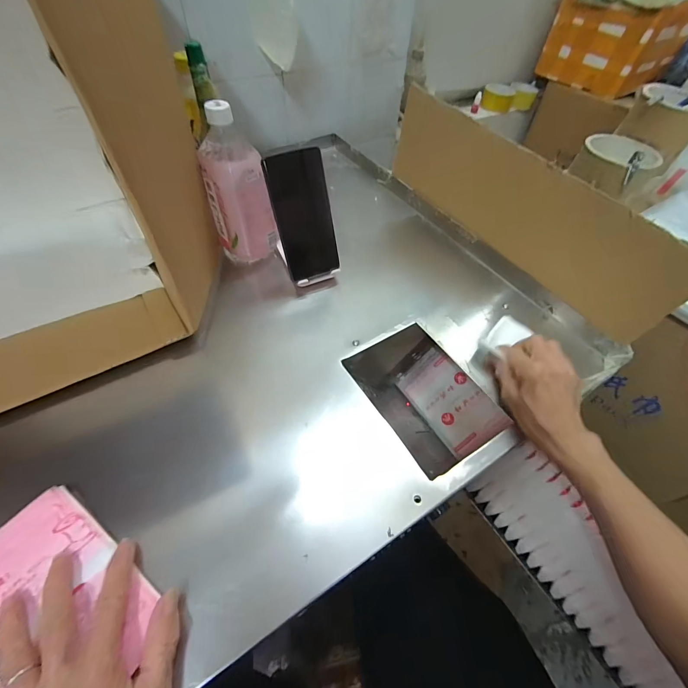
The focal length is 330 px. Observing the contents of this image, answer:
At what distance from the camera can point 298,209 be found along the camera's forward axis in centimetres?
44.2

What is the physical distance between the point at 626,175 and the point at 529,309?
203 millimetres

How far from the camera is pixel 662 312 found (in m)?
0.368

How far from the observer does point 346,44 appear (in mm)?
647

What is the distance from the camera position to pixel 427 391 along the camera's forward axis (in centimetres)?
54.7

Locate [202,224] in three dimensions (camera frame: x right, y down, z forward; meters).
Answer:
(-0.188, -0.159, 0.443)

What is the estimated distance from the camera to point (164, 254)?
338 millimetres

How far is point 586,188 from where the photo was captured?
381 millimetres

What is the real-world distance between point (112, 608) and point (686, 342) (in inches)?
26.99

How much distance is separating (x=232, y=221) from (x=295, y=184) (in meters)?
0.109

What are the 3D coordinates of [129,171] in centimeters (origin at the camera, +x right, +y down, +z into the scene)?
(-17.7, -14.2, 27.4)

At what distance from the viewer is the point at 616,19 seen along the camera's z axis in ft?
2.620

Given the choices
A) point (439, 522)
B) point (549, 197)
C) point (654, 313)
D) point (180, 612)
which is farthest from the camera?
point (439, 522)

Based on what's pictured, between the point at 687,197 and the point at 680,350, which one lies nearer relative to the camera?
the point at 680,350

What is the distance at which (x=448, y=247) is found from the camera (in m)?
0.586

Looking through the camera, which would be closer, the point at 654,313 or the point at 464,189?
the point at 654,313

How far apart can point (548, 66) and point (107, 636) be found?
1448 millimetres

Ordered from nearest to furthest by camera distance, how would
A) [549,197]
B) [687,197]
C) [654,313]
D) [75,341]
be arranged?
[654,313], [549,197], [75,341], [687,197]

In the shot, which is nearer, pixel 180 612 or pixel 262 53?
pixel 180 612

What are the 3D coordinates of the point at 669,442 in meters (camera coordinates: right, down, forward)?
(0.511, 0.155, 0.524)

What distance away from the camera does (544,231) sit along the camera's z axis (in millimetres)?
441

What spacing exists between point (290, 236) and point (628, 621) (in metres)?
0.569

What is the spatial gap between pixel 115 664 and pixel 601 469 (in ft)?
1.383
